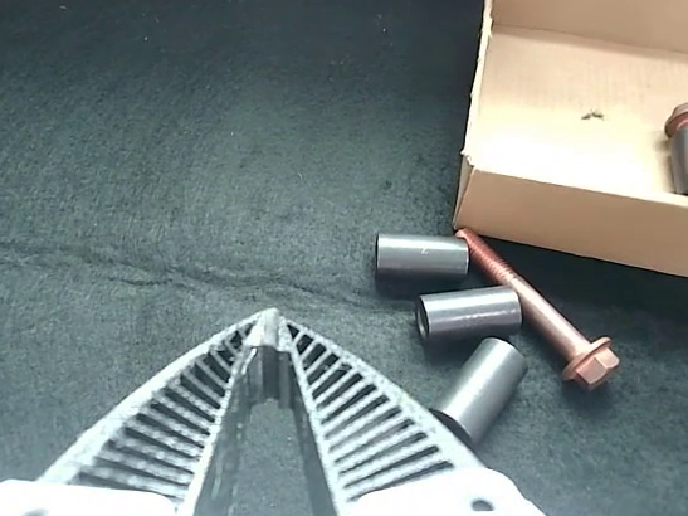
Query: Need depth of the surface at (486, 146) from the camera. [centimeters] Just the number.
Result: 25.3
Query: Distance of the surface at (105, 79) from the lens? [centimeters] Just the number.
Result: 26.3
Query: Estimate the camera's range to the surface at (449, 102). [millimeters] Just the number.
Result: 270
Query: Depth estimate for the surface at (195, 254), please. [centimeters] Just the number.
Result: 21.5
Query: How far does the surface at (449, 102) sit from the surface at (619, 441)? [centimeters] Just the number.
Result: 15.9
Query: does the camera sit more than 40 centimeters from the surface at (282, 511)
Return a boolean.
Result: False
